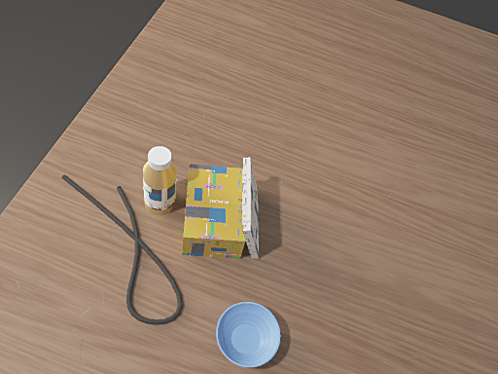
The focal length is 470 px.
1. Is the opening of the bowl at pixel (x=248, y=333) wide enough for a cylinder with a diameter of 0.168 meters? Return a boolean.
False
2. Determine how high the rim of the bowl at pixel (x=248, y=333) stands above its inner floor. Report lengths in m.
0.025 meters.
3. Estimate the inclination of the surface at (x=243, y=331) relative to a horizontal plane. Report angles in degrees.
0°.
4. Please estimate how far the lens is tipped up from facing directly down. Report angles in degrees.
34°.
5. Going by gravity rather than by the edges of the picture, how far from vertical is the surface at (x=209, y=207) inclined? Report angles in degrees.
90°.
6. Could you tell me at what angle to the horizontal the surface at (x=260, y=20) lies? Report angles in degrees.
0°.
